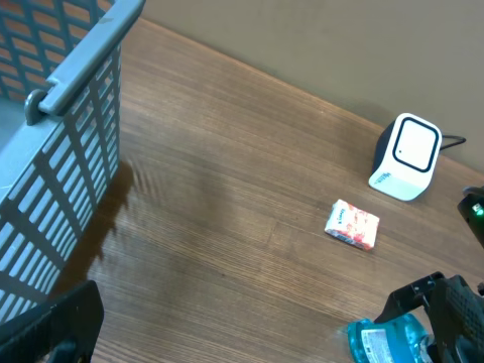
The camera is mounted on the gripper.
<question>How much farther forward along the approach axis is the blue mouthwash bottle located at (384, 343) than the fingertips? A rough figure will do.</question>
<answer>0.17 m more.</answer>
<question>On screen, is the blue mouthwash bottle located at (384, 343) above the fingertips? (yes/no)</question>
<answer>No.</answer>
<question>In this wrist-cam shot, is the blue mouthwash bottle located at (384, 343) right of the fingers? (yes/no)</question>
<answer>yes</answer>
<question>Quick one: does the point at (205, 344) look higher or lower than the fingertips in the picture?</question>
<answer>The point at (205, 344) is lower in the picture.</answer>
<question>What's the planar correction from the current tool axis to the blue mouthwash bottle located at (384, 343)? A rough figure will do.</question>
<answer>It's 0.13 m to the right and 0.25 m down.</answer>
